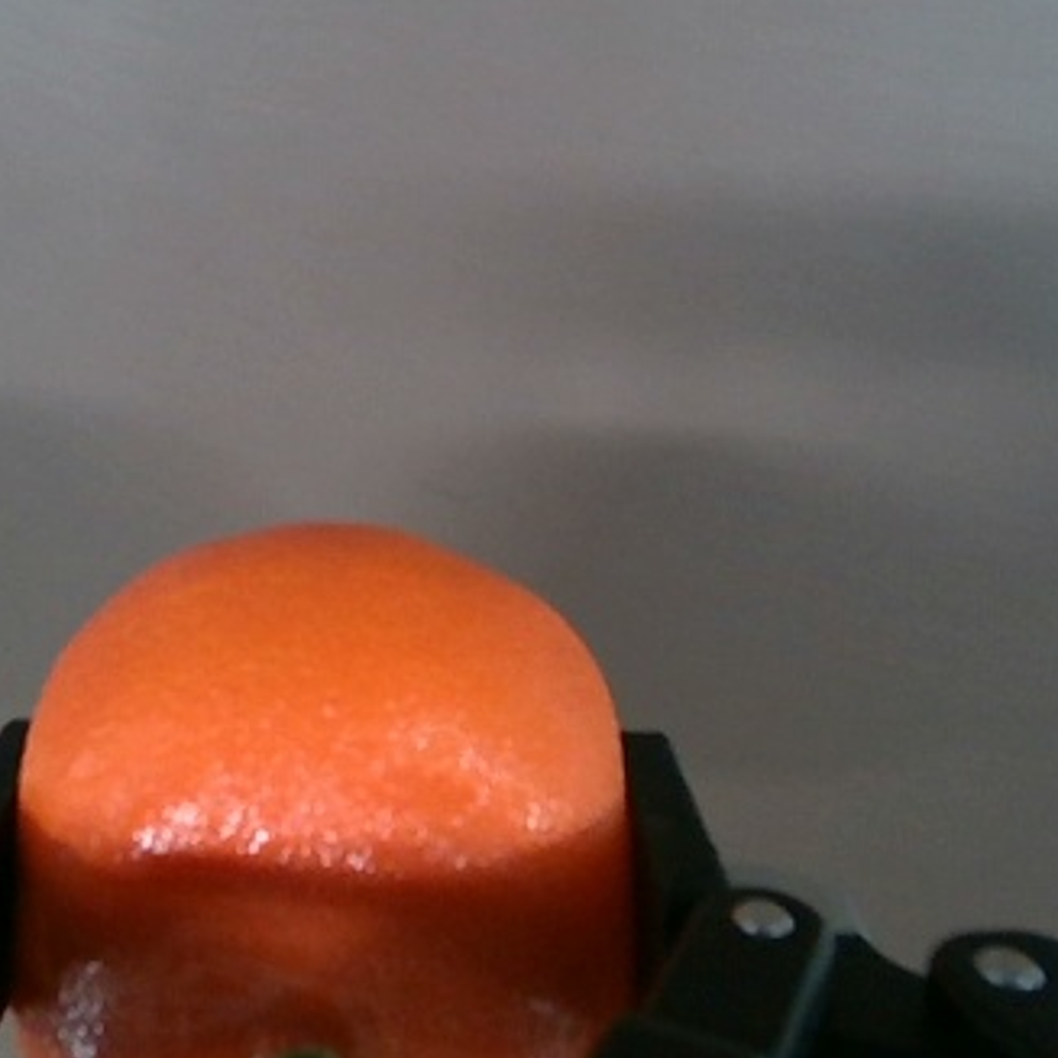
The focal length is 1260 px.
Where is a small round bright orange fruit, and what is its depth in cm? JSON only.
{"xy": [328, 878], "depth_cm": 12.2}
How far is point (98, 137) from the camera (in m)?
0.257
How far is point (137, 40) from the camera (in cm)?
25.3
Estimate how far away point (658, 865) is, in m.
0.125
